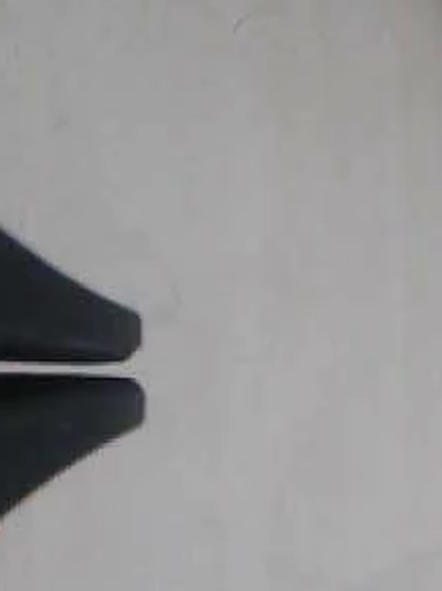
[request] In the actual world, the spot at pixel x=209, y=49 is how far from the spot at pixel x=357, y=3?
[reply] My estimate is 9.8 cm.
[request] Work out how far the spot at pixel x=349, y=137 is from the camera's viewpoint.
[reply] It's 41.7 cm away.
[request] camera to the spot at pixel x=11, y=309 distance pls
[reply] It's roughly 8.8 cm from the lens.
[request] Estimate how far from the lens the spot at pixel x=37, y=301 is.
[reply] The depth is 9.3 cm.
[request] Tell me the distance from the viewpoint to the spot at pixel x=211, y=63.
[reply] The depth is 35.9 cm.
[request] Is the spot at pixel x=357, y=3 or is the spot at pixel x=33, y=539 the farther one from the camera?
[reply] Farther: the spot at pixel x=357, y=3
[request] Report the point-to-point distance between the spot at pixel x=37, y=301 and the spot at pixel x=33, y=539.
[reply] roughly 21.4 cm
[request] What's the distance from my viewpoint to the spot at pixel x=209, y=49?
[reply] Around 35.9 cm.
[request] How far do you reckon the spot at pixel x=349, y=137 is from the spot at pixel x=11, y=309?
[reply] The distance is about 34.3 cm.
